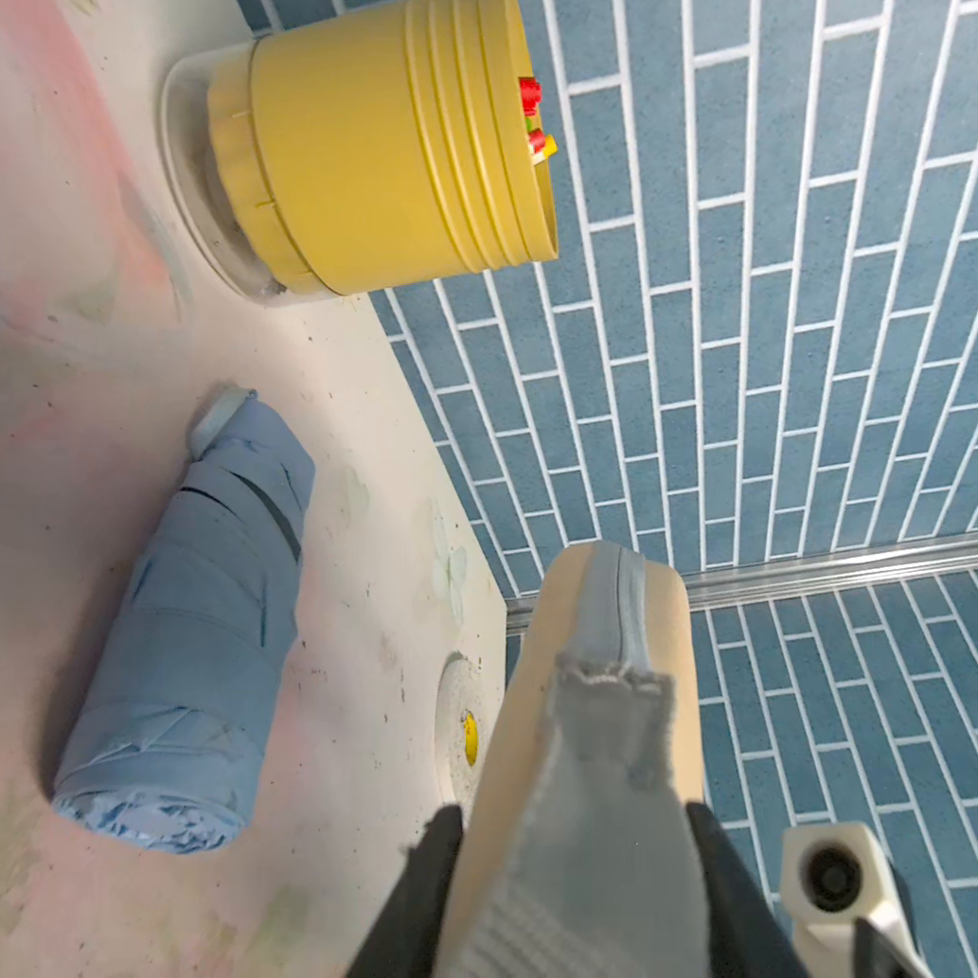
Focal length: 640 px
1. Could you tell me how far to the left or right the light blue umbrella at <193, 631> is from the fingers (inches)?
4.6 to the left
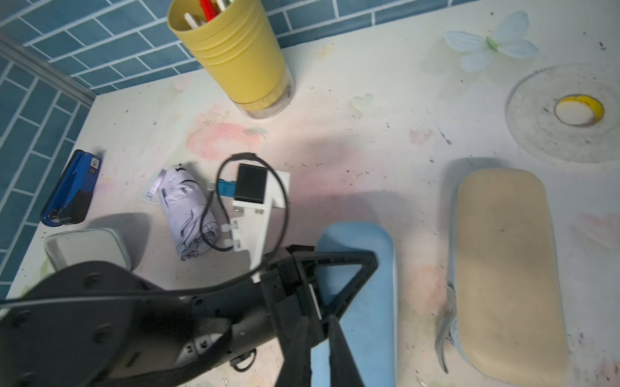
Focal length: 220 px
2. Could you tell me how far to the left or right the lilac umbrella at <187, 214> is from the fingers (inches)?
7.6 to the left
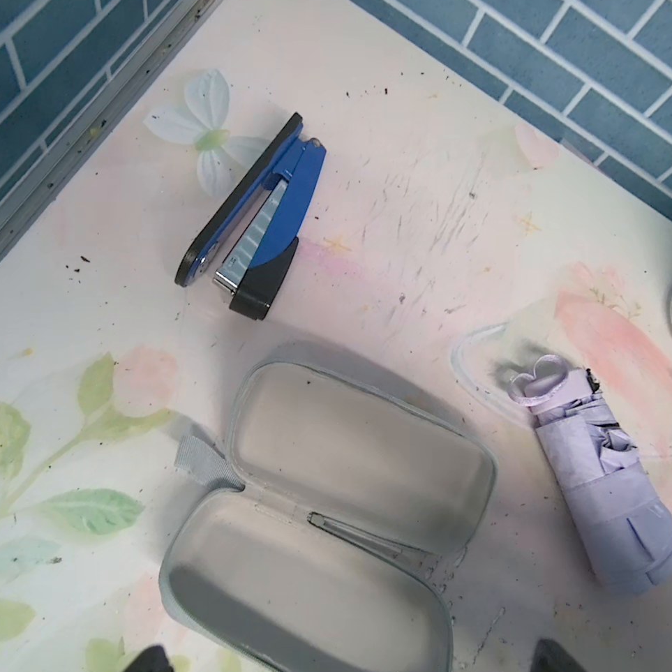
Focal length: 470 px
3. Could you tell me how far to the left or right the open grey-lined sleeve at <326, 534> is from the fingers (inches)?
0.6 to the left
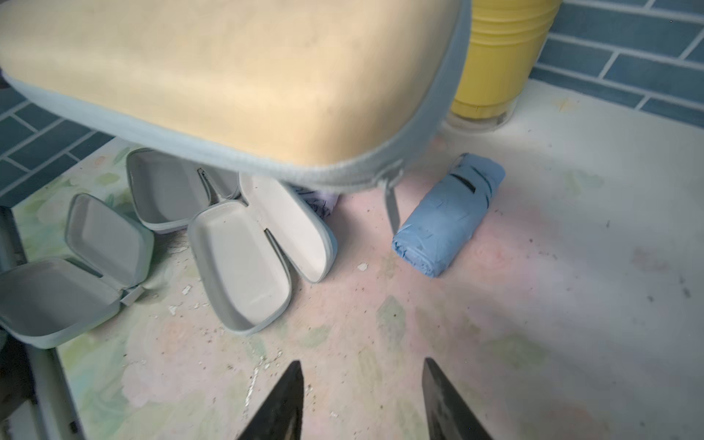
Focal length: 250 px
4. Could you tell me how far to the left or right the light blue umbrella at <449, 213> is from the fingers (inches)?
3.9 to the right
